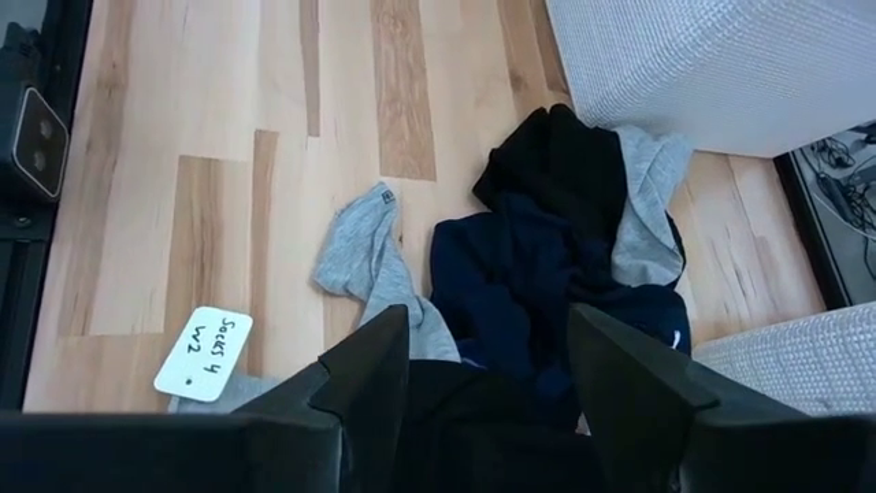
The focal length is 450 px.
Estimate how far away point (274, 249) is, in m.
0.280
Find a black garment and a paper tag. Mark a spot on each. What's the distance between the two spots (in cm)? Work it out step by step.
Black garment: pixel (475, 444), depth ≈ 23.2 cm
Paper tag: pixel (193, 375), depth ≈ 23.1 cm
Offset in the image plane ≈ 15.2 cm
Depth offset = 23.2 − 23.1 = 0.1 cm
Straight-line distance = √(offset in the image plane² + depth offset²) = √(15.2² + 0.1²) = 15.2 cm
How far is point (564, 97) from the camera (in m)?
0.445
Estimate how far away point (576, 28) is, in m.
0.432
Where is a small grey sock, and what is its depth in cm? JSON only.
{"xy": [363, 273], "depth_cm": 29.0}
